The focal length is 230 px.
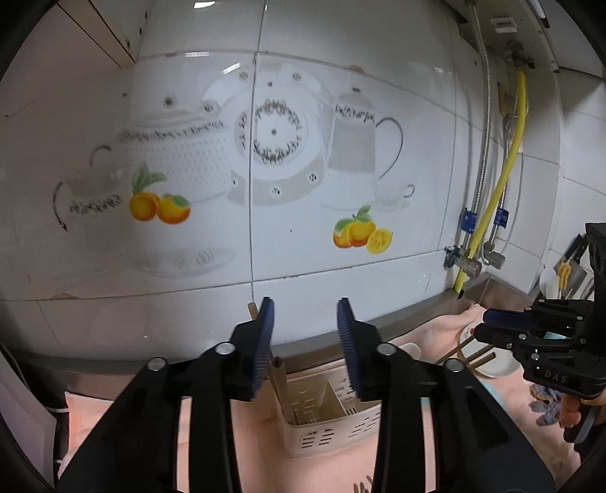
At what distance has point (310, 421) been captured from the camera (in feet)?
0.781

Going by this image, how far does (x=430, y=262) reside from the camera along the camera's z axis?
0.387m

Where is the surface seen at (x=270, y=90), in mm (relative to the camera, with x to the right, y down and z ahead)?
(-34, -152, 190)

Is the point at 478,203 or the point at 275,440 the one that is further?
the point at 478,203

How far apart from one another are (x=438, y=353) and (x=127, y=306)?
56.4cm

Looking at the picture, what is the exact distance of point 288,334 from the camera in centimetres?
31.1

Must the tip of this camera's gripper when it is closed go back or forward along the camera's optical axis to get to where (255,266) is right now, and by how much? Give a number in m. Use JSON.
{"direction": "forward", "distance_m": 0.125}

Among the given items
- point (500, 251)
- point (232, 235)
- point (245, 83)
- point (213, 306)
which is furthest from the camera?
point (500, 251)

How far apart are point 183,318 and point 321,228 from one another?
0.652 feet

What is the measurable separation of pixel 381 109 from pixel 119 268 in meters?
0.354

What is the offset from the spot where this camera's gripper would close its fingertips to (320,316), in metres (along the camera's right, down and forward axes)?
(0.022, 0.068, 0.192)

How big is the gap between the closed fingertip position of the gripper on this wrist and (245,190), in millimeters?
139

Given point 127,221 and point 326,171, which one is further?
point 326,171

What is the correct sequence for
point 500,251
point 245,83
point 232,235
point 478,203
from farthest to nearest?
point 500,251 → point 478,203 → point 232,235 → point 245,83

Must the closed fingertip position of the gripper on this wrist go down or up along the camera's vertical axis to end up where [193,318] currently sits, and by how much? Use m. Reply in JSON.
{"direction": "down", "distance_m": 0.053}

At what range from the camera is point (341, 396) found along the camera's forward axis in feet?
0.878

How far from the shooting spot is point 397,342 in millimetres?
378

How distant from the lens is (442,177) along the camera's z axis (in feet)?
1.058

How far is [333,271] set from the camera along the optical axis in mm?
301

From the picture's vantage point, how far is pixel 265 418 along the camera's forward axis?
28.0 centimetres

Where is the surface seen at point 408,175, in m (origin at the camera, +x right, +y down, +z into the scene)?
(0.145, -0.098, 0.293)

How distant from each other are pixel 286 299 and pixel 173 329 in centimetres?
15.1

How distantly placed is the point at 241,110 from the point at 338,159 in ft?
0.385

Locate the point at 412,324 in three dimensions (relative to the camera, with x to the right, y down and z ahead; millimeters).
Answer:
(204, 151, 393)

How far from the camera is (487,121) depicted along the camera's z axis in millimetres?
259

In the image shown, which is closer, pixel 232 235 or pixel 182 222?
pixel 182 222

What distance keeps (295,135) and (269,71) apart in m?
0.075
